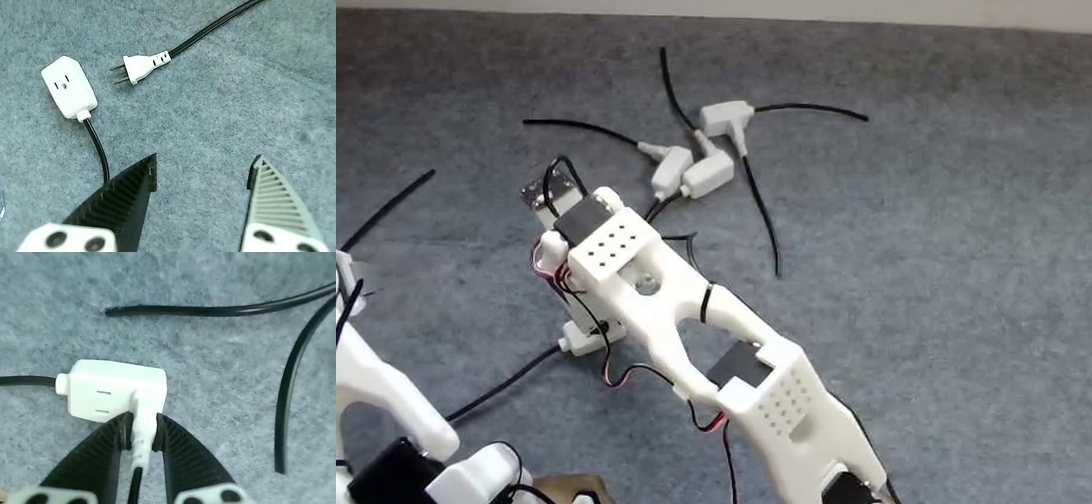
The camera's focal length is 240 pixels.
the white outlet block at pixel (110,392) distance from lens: 12.8 cm
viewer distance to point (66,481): 8.1 cm
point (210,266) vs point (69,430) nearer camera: Point (210,266)
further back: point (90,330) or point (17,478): Point (17,478)
